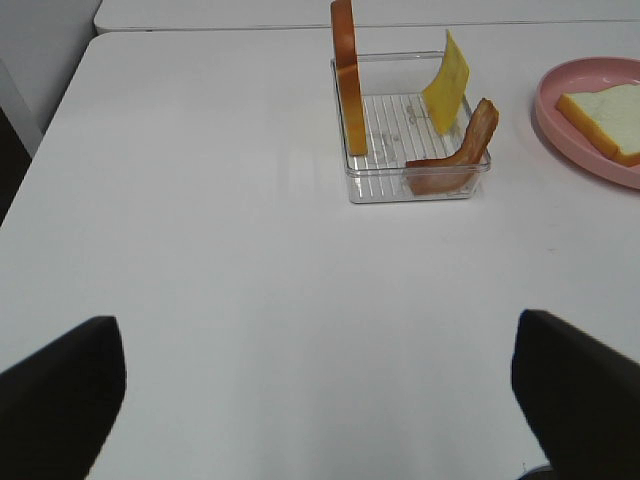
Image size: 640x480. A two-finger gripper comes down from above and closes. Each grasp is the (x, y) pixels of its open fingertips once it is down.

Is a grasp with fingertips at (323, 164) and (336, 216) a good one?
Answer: No

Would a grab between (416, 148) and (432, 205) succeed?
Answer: Yes

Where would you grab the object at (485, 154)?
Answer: [[406, 155], [419, 198]]

